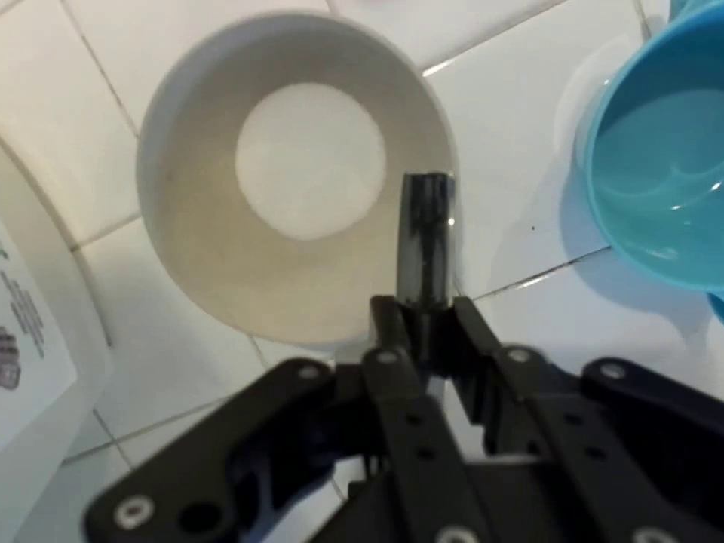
i need the depth for the surface at (x=103, y=265)
Report lengths in inches. Return JSON. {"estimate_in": 11.4}
how about the surface at (x=182, y=141), is it farther than 4 inches from the camera
Return JSON. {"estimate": true}
How far does the camera sit from the surface at (x=513, y=376)? Report lengths in inches. Return JSON. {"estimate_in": 4.8}
Let me know the depth of the surface at (x=713, y=44). Report lengths in inches. Return JSON. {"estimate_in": 8.6}
